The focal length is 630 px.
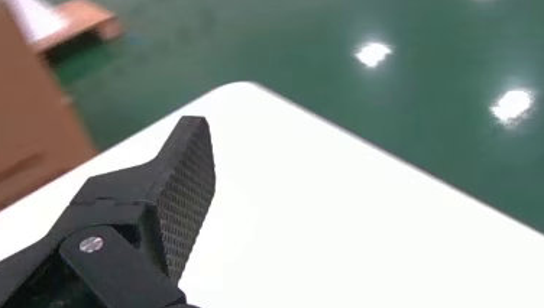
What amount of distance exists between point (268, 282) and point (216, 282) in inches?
2.18

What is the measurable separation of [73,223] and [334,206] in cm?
53.1

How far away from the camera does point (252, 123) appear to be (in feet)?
2.629

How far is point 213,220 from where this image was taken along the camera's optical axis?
691 mm

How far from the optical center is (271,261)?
61.5 cm

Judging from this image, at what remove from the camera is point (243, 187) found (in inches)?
28.11

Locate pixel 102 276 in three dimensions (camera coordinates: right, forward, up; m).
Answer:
(-0.024, 0.098, -0.017)

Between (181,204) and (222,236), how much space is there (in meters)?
0.541

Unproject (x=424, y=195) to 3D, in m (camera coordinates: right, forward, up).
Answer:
(0.147, 0.597, -0.040)

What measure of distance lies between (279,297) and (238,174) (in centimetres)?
19.4

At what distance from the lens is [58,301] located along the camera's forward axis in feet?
0.341

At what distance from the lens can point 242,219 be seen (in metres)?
0.676

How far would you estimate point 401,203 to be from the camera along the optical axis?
0.601 meters

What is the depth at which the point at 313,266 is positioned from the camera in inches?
23.19

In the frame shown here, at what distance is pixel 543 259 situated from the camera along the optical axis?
492 millimetres

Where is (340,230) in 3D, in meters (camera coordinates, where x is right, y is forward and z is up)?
(0.067, 0.608, -0.072)
